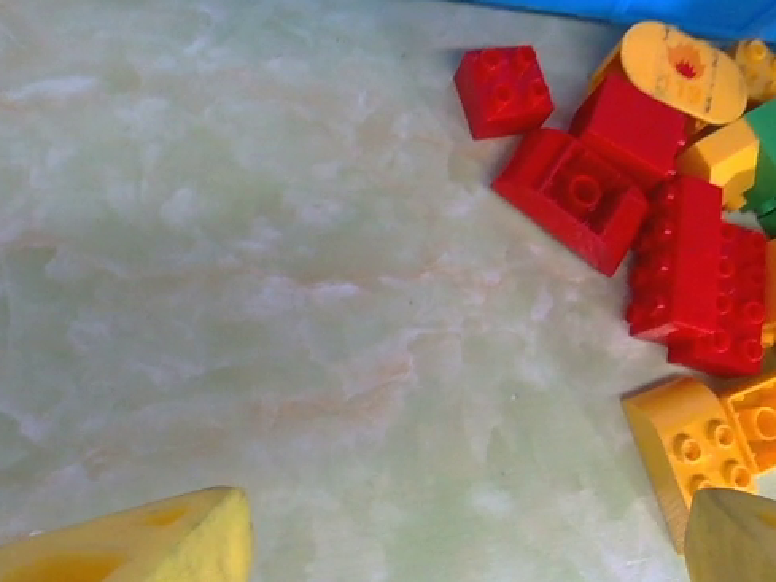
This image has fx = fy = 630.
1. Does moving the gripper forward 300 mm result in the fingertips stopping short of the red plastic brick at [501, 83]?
no
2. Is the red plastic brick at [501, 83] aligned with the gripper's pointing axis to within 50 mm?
yes
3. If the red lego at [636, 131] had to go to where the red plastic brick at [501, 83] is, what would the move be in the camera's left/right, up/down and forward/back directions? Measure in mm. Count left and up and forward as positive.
[55, 19, 0]
